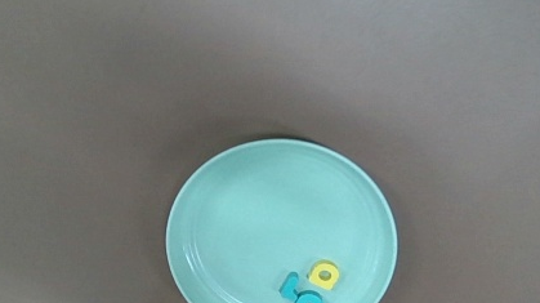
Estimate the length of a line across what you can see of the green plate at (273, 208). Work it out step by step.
Actual size ≈ 19.6 cm
Edges: (166, 243), (396, 243)
Apparent size = 396 - 166 = 230 px
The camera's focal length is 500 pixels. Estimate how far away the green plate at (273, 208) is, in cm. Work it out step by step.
Depth = focal length × actual size / apparent size = 500 × 19.6 / 230 = 42.6 cm
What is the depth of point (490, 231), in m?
0.435
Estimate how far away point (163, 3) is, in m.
0.391
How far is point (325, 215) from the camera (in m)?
0.438
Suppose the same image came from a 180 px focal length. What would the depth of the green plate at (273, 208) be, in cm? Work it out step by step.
Depth = focal length × actual size / apparent size = 180 × 19.6 / 230 = 15.3 cm
